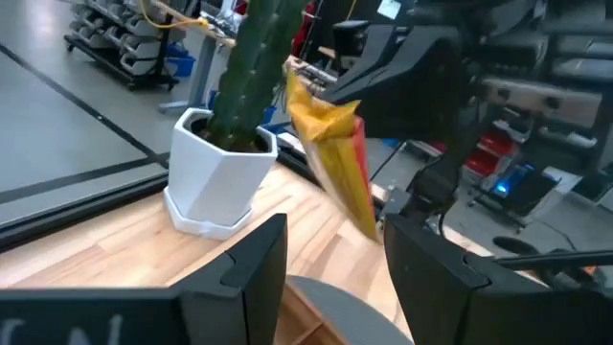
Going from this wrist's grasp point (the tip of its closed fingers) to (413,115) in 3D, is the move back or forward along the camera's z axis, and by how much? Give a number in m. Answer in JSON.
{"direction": "forward", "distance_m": 0.054}

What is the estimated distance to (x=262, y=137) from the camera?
45.8 cm

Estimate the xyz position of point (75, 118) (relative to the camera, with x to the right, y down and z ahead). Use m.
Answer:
(-1.535, -0.374, 2.014)

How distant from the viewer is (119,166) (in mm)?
1796

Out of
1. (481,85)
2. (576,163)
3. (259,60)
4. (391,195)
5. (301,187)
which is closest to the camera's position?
(576,163)

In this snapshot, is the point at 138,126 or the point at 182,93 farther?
the point at 182,93

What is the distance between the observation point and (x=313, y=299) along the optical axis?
0.409m

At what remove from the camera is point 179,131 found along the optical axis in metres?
0.369

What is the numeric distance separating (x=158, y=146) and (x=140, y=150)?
14.8 centimetres

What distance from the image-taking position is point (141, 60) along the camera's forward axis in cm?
262.4

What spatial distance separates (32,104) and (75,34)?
1.241 metres

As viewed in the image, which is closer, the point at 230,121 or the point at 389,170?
the point at 230,121

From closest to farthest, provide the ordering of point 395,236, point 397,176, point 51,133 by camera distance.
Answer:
point 395,236
point 51,133
point 397,176

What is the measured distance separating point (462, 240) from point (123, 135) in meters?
2.128

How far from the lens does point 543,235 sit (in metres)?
3.709

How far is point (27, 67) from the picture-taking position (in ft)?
7.589

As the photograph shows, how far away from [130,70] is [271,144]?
108.54 inches

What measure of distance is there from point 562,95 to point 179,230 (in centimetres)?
41.8

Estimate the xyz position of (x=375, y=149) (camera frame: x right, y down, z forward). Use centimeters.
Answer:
(85.7, -33.7, 398.0)

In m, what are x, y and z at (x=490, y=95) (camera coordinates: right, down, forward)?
(0.088, -0.039, 0.149)

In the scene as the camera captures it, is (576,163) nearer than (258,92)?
Yes

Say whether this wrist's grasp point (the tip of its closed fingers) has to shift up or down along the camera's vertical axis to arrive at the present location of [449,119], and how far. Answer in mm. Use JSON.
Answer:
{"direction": "up", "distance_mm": 48}

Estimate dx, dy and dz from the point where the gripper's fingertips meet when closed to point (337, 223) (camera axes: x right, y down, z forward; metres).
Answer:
(0.044, 0.073, 0.483)

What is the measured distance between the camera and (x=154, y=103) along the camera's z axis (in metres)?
2.652

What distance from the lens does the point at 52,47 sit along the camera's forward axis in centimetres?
277.0

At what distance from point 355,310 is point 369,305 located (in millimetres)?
27

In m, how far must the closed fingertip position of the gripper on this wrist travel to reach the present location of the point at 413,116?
0.086
